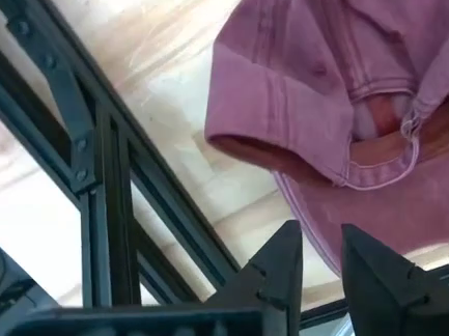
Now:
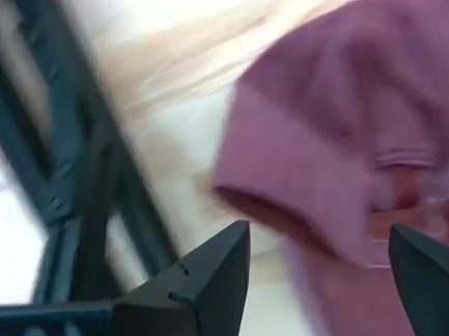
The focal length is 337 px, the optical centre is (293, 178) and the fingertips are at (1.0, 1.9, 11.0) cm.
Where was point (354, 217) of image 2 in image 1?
[340, 149]
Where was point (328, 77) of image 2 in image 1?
[296, 22]
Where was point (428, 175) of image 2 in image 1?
[403, 101]
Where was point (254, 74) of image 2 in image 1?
[229, 30]
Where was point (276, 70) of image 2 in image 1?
[249, 23]
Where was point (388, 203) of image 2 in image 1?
[370, 131]
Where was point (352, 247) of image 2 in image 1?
[339, 173]
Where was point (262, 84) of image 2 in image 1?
[238, 39]
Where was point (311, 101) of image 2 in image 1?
[284, 47]
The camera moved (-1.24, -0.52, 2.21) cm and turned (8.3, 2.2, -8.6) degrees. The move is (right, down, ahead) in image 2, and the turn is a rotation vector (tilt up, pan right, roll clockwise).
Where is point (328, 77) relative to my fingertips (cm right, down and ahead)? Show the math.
Same point in image 1: (296, 22)
Lens distortion: small
With the camera's turn undone = (296, 22) rotated by (-8.3, -2.2, 8.6) degrees = (302, 79)
Parallax in x = 302 - 328 = -26 px
Pixels from centre = 302 - 293 = 9 px
Depth = (focal length · move right - pixels from centre · move ahead) / parallax = (337 · (-1.24) - 9 · 2.21) / (-26) = (-417.88 - 19.89) / (-26) = -437.77 / (-26) = 16.8 cm
Right of the camera = (x - centre x) · depth / focal length = (328 - 293) · 16.8 / 337 = 1.7 cm
Down from the camera = (y - centre y) · depth / focal length = (77 - 178) · 16.8 / 337 = -5.0 cm
Offset = (right, down, depth) - fingertips = (1.7, -5.0, 16.8) - (1.0, 1.9, 11.0) = (0.7, -6.9, 5.8) cm
Between the fingers? no
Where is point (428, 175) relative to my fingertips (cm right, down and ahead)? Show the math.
Same point in image 1: (403, 101)
Lens distortion: small
With the camera's turn undone = (403, 101) rotated by (-8.3, -2.2, 8.6) degrees = (393, 167)
Parallax in x = 393 - 428 = -35 px
Pixels from centre = 393 - 293 = 100 px
Depth = (focal length · move right - pixels from centre · move ahead) / parallax = (337 · (-1.24) - 100 · 2.21) / (-35) = (-417.88 - 221) / (-35) = -638.88 / (-35) = 18.3 cm
Right of the camera = (x - centre x) · depth / focal length = (428 - 293) · 18.3 / 337 = 7.3 cm
Down from the camera = (y - centre y) · depth / focal length = (175 - 178) · 18.3 / 337 = -0.2 cm
Offset = (right, down, depth) - fingertips = (7.3, -0.2, 18.3) - (1.0, 1.9, 11.0) = (6.3, -2.1, 7.3) cm
Between the fingers? no
